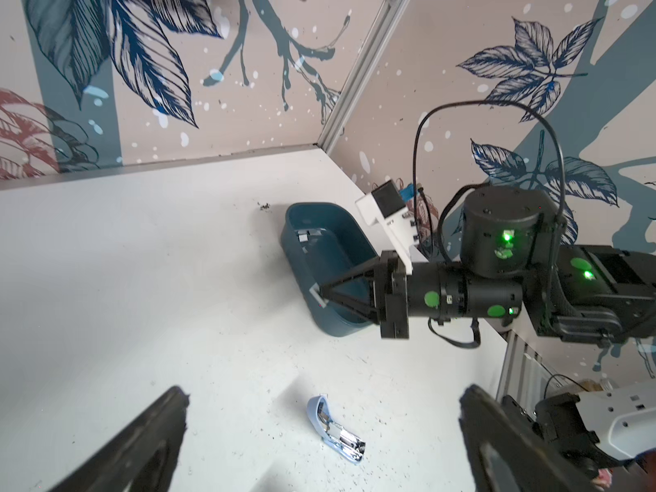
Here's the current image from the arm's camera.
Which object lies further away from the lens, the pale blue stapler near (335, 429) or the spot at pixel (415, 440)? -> spot at pixel (415, 440)
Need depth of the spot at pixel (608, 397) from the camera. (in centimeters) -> 38.0
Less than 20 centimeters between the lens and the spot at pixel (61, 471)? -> No.
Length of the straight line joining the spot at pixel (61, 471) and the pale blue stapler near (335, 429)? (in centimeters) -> 27.4
